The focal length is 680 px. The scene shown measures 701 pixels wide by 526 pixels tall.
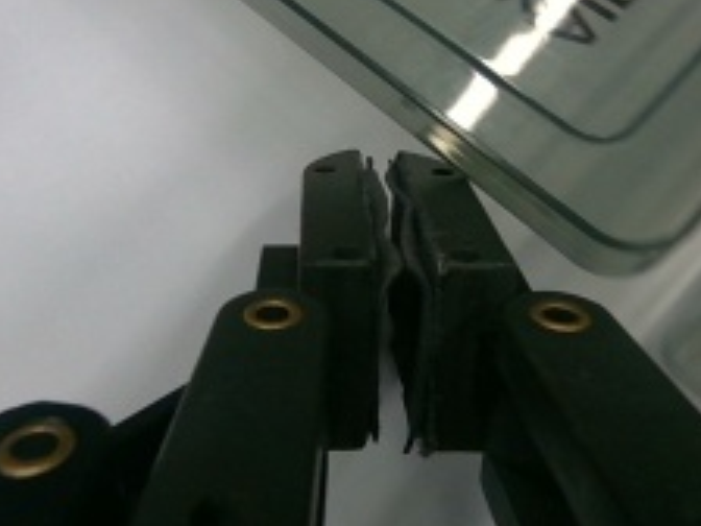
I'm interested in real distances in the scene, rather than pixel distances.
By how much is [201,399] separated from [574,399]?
0.035 metres

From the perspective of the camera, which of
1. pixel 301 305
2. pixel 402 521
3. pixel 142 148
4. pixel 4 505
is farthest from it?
pixel 142 148

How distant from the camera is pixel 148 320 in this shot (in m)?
0.115

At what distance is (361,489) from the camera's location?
101mm

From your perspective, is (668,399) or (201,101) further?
(201,101)

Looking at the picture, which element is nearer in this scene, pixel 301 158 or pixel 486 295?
pixel 486 295

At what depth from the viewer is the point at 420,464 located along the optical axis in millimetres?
94

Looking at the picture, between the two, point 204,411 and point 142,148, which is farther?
point 142,148

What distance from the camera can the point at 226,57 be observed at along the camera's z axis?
0.422ft

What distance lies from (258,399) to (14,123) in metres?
0.095

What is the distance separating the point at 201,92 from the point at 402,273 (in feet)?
0.194

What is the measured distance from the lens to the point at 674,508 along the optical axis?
2.12 inches

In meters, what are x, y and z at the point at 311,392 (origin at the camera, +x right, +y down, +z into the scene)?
(-0.004, 0.012, 0.066)

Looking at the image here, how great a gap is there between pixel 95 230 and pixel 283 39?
50 millimetres

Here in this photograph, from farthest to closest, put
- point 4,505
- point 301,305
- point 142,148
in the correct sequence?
point 142,148 > point 301,305 > point 4,505

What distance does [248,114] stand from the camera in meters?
0.124

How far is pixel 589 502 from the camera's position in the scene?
0.195ft

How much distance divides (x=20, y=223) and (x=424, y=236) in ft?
0.256

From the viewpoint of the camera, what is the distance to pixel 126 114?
0.128 m

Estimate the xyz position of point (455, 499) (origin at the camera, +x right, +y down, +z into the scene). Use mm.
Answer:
(15, 34, 100)

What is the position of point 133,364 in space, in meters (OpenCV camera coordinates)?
(-0.036, 0.017, 0.113)

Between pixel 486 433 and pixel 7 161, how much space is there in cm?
10.1

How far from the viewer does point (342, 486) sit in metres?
0.101
